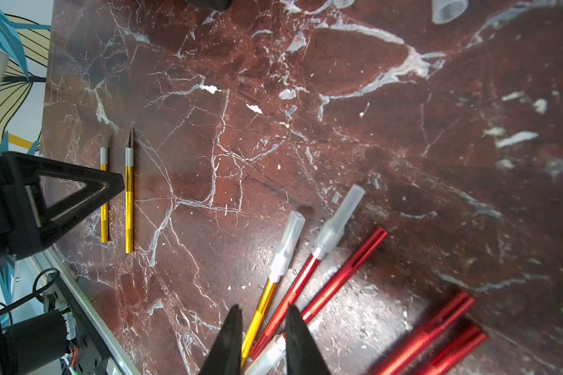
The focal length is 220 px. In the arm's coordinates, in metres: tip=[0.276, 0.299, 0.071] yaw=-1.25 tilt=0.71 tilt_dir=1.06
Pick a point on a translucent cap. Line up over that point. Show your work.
Translucent cap: pixel (283, 253)
Going straight down, the gripper lands at: (304, 278)
Error right in the picture: about -0.013 m
Error up in the picture: about 0.014 m
Picture right, in the arm's axes = (cos(yaw), sin(yaw)) = (cos(-1.25), sin(-1.25)) = (0.315, -0.949)
Picture up, in the arm's axes = (-sin(yaw), cos(yaw)) = (0.949, 0.315)
Move = error right * picture right + error up * picture up = -0.013 * (0.315, -0.949) + 0.014 * (0.949, 0.315) = (0.009, 0.017) m
Target = tip + move = (0.276, 0.299) + (0.009, 0.017) = (0.285, 0.316) m
Distance to move = sqrt(0.009^2 + 0.017^2) = 0.019 m
Lined up before moving (within 0.02 m)? 0.019 < 0.02, so yes
